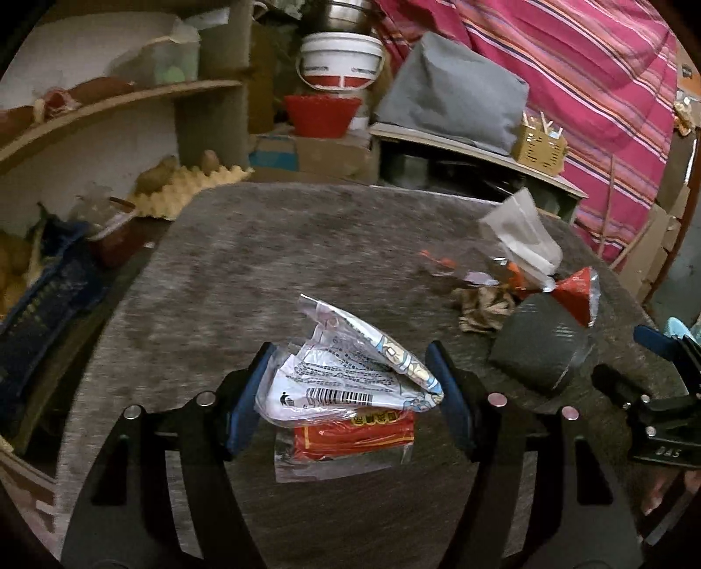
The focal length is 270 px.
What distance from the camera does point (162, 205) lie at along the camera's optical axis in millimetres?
493

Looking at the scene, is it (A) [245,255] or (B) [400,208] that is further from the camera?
(B) [400,208]

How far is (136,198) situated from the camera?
503 mm

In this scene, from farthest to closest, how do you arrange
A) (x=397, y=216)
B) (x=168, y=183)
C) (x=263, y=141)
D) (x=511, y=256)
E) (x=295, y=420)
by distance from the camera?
(x=263, y=141) → (x=168, y=183) → (x=397, y=216) → (x=511, y=256) → (x=295, y=420)

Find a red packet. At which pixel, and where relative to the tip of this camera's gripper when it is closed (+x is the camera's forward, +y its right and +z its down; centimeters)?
(355,433), offset (-3.0, 0.2, 3.0)

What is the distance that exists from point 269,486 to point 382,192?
0.388 m

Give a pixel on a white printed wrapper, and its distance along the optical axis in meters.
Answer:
(351,372), 0.096 meters

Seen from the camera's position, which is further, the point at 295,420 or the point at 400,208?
the point at 400,208

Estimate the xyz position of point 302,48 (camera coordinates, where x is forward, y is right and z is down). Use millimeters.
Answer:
(687, -171, -815)

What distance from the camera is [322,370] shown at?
0.322 ft

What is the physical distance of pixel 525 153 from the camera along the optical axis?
2.151 feet

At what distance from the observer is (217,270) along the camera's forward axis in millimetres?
246

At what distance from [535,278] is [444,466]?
172mm

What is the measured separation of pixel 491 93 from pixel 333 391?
91.9cm

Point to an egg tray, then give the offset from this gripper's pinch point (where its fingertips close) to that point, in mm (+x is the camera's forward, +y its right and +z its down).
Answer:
(189, 184), offset (446, -415, -278)

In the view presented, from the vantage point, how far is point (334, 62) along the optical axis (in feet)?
2.249

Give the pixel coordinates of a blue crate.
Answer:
(40, 307)

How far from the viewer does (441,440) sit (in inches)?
5.61

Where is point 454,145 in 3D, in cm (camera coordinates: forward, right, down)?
(66.6, 29.8, -38.2)

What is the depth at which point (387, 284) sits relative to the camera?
25.6 centimetres

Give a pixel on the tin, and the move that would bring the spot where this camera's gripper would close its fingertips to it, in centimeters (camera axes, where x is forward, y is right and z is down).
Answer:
(543,350), offset (3.0, 14.6, 1.9)

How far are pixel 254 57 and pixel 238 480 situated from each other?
34.86 inches

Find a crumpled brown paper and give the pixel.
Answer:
(482, 307)
